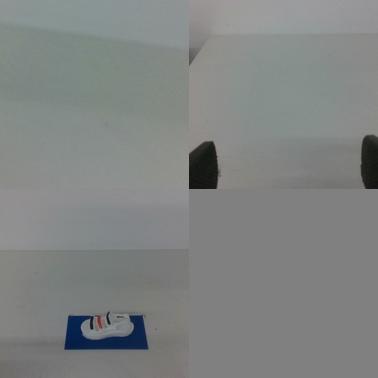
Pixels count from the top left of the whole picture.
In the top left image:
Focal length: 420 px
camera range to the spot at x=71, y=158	402 millimeters
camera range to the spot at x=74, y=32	657 millimeters
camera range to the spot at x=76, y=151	412 millimeters
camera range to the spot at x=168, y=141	440 millimeters
